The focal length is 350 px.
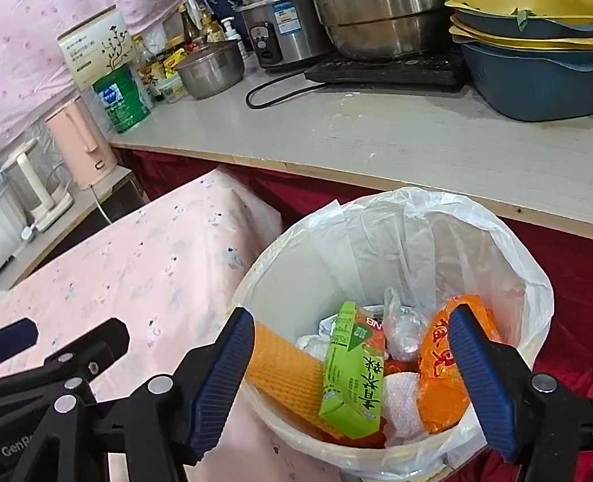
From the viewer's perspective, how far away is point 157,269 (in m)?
0.412

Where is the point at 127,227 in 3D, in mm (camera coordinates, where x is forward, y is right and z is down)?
(528, -275, -18)

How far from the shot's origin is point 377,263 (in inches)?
15.16

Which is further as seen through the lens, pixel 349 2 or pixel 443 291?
pixel 349 2

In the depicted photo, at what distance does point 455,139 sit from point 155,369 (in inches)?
15.44

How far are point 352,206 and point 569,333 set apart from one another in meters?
0.415

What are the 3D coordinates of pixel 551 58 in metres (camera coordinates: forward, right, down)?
(0.252, 0.249, -0.185)

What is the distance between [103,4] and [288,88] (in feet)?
2.859

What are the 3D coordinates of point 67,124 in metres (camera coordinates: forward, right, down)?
(0.768, -0.626, -0.292)

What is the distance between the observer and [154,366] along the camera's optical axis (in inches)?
11.94

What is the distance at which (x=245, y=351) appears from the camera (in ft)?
0.348

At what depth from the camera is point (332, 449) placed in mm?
185

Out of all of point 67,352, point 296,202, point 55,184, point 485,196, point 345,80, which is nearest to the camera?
point 67,352

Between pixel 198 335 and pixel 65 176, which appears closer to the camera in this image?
pixel 198 335

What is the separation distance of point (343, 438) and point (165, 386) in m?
0.248

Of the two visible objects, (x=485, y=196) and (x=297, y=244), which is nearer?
(x=485, y=196)

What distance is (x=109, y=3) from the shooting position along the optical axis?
907 millimetres

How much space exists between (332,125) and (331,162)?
0.102 m

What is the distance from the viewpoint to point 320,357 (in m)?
0.316

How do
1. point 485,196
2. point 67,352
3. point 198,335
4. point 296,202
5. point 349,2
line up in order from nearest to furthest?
point 67,352 < point 485,196 < point 198,335 < point 349,2 < point 296,202

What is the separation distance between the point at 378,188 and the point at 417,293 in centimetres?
12.9

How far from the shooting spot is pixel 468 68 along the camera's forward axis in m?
0.422

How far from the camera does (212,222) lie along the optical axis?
439 millimetres
